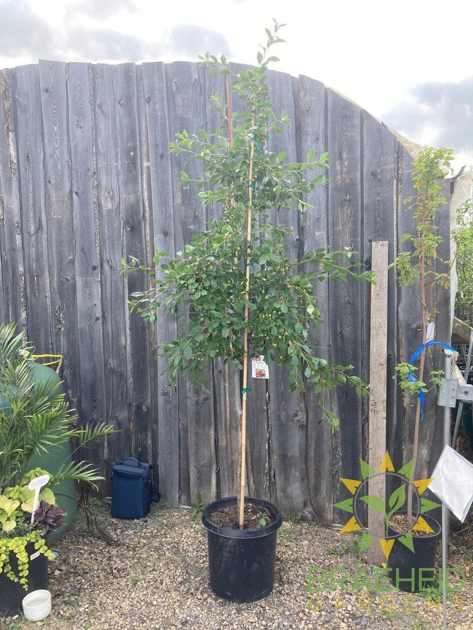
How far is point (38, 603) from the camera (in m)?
2.084
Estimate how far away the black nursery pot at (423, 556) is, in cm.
223.8
